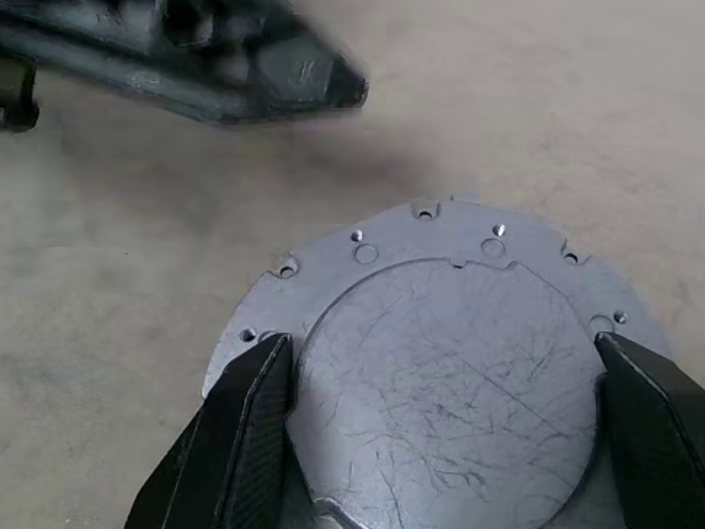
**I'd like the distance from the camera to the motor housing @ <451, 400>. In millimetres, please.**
94 millimetres

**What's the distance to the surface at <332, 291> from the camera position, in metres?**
0.109 metres

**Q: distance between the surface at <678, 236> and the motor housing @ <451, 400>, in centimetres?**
9.8 centimetres

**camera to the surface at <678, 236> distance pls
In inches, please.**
6.0 inches

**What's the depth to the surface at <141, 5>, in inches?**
4.1 inches

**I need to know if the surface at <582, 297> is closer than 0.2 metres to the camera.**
Yes

